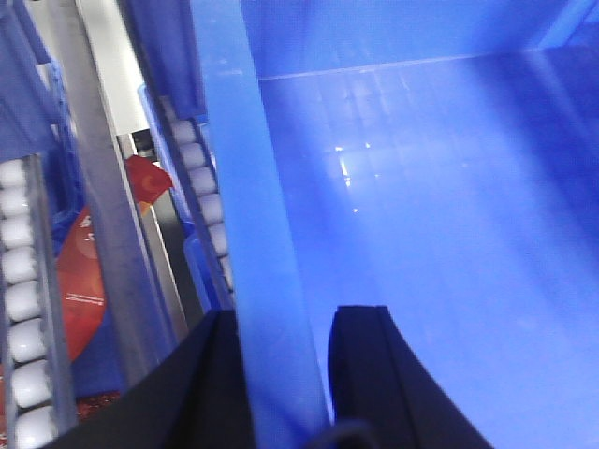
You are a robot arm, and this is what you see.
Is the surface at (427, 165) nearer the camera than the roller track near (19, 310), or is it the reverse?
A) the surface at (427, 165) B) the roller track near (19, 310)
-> A)
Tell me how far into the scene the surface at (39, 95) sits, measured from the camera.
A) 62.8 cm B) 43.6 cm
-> B)
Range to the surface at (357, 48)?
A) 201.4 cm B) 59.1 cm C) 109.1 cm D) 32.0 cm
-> D)
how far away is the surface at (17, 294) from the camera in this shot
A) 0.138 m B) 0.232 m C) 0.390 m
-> C)
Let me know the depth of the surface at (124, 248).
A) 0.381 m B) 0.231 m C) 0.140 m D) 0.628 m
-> A)
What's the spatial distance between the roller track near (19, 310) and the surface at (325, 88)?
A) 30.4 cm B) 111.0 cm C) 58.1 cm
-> A)
